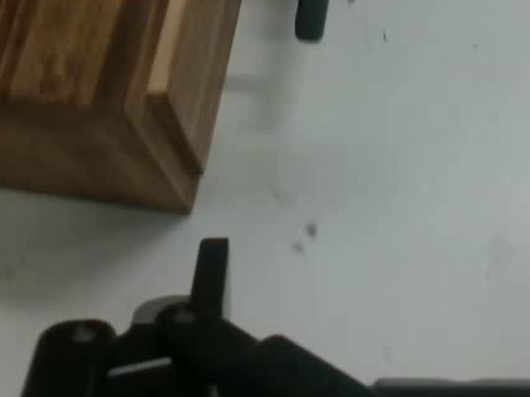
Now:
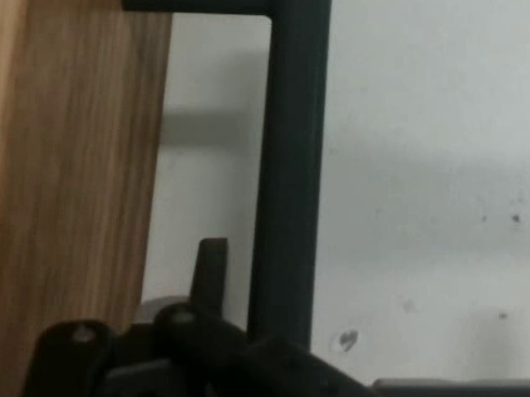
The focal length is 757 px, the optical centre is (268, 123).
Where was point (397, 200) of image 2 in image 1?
out of view
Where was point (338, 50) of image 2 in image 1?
out of view
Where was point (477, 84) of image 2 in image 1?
out of view
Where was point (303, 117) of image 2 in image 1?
out of view
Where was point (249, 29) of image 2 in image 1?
out of view
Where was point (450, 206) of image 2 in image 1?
out of view
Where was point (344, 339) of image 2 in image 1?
[349, 0]
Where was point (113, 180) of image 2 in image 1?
out of view
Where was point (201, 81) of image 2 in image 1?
out of view
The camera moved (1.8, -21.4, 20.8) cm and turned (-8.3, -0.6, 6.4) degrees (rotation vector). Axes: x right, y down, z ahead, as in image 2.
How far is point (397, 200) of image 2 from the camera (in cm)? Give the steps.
Match in image 1: out of view, so can't triangulate
Estimated depth: about 24.7 cm
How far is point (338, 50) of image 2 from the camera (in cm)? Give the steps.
Match in image 1: out of view, so can't triangulate
Estimated depth: about 26.2 cm
